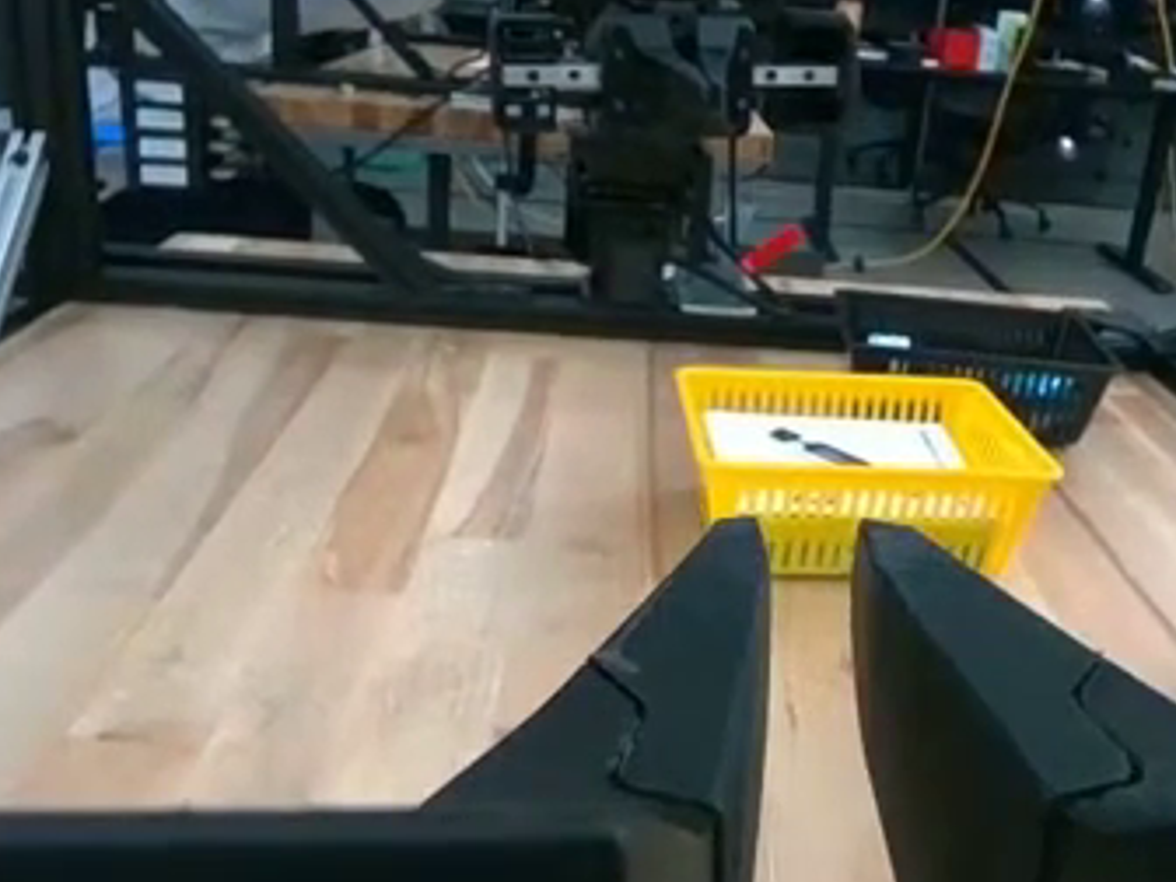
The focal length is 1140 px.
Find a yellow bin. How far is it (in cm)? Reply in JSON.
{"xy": [974, 502], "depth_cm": 46.9}
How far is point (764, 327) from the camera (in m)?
0.764
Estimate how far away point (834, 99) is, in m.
0.600
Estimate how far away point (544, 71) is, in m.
0.570
